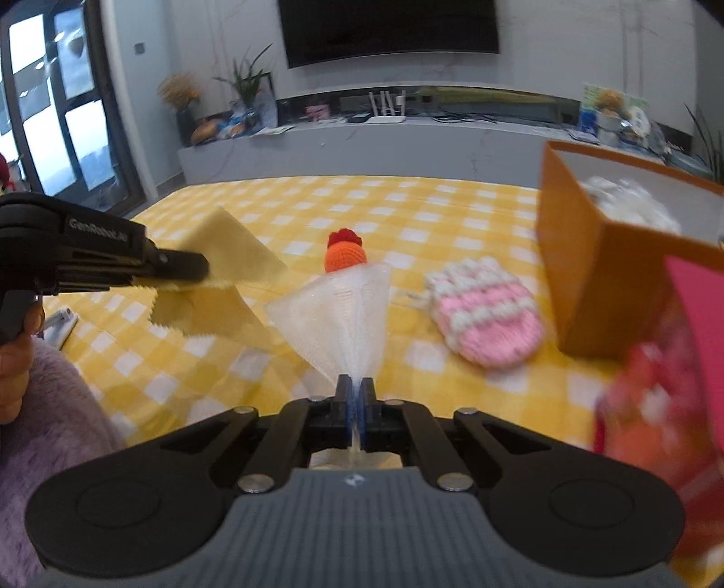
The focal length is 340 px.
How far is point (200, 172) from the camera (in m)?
2.17
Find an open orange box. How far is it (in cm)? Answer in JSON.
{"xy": [602, 281], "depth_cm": 17.4}
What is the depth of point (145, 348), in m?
0.28
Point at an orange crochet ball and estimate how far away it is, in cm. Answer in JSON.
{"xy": [345, 256], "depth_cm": 30.0}
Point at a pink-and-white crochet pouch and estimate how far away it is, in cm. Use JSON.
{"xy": [487, 308], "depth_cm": 22.9}
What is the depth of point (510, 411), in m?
0.20
